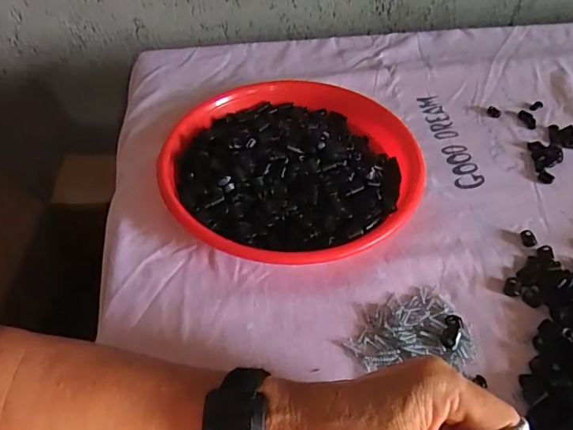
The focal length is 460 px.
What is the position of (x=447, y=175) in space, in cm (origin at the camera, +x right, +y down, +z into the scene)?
(16.7, -4.1, 48.3)

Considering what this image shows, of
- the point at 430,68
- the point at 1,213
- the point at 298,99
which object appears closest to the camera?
the point at 298,99

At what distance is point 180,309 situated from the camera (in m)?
0.38

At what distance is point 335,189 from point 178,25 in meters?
0.54

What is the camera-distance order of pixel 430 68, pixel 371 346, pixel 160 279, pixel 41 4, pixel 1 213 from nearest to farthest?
1. pixel 371 346
2. pixel 160 279
3. pixel 430 68
4. pixel 41 4
5. pixel 1 213

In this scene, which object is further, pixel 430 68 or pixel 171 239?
pixel 430 68

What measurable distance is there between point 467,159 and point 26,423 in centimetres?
45.1

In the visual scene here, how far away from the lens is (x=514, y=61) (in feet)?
2.02

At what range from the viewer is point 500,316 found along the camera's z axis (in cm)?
37.9

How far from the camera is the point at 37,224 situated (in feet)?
2.73

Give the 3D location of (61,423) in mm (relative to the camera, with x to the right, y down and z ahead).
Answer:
(-131, 121, 268)

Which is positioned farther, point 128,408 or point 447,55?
point 447,55

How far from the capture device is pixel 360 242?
1.288ft

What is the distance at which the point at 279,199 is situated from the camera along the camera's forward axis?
42.1 cm

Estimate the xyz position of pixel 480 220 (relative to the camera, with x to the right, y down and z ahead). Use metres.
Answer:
(0.184, 0.005, 0.442)

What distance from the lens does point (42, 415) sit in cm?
26.7

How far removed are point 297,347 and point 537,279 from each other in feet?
0.70

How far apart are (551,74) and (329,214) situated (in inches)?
15.48

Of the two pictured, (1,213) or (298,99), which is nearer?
(298,99)

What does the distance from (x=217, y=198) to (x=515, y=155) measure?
1.065 ft

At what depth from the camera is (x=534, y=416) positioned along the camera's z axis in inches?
12.46

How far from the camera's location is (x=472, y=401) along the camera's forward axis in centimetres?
25.0

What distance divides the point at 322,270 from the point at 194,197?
13.3 cm
